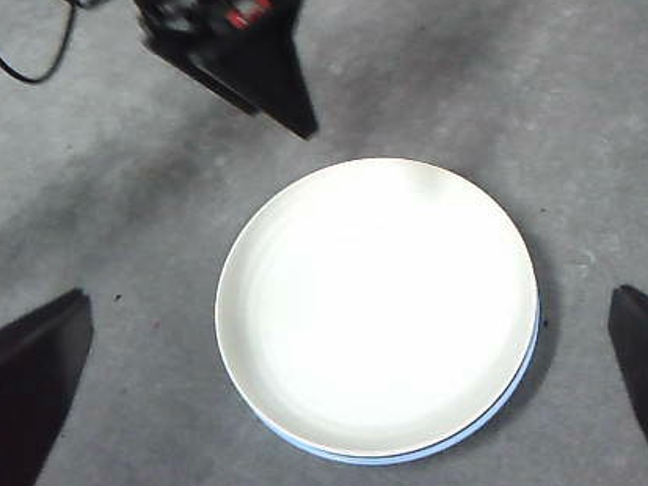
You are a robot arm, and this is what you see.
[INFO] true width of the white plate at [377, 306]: 20 cm
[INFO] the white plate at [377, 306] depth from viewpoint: 47 cm
